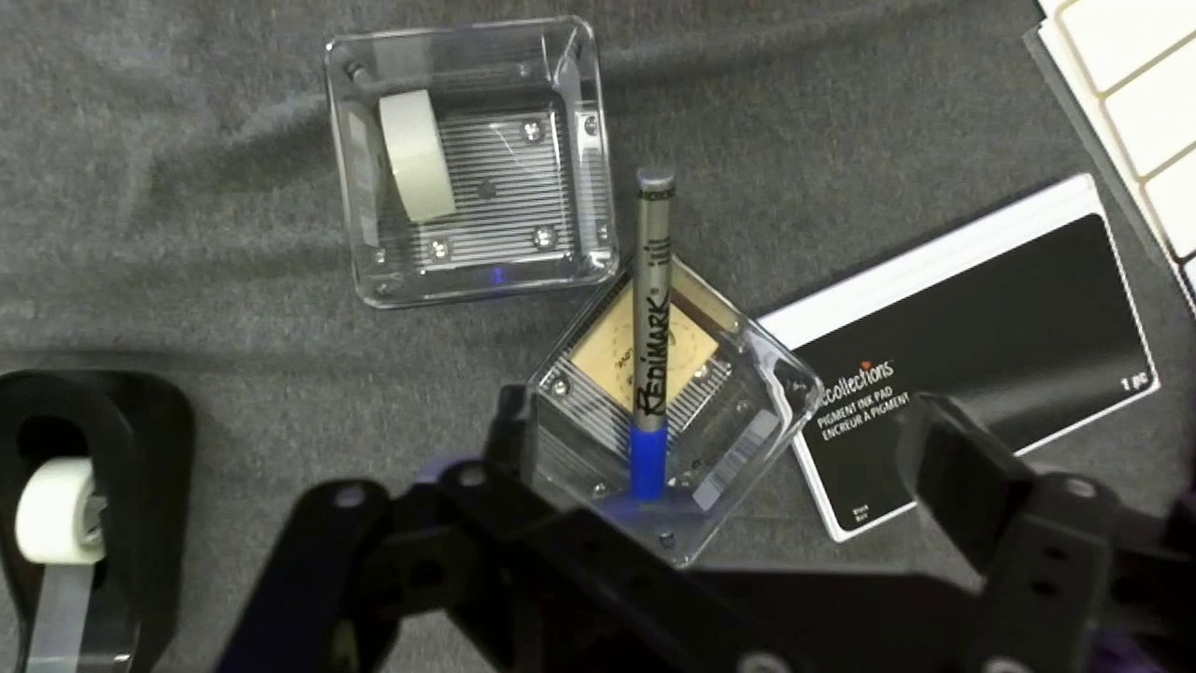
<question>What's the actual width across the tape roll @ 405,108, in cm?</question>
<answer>2 centimetres.</answer>
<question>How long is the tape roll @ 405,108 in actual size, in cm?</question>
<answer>5 centimetres.</answer>
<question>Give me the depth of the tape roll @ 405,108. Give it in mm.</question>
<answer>283 millimetres.</answer>
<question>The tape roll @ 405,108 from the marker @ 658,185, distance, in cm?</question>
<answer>12 centimetres.</answer>
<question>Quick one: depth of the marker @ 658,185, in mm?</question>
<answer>236 millimetres.</answer>
